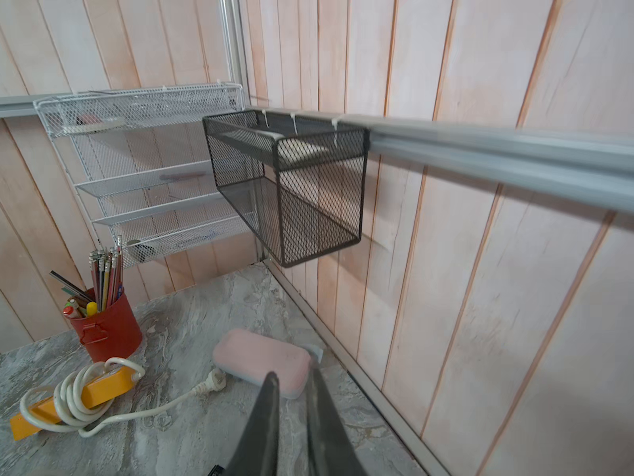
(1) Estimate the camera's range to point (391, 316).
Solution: ~40.5 centimeters
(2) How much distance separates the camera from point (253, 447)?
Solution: ~6.2 centimeters
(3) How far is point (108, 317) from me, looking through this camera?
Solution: ~44.8 centimeters
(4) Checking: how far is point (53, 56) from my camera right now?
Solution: ~43.9 centimeters
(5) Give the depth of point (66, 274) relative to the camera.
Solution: ~56.6 centimeters
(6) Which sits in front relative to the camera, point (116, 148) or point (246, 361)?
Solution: point (246, 361)
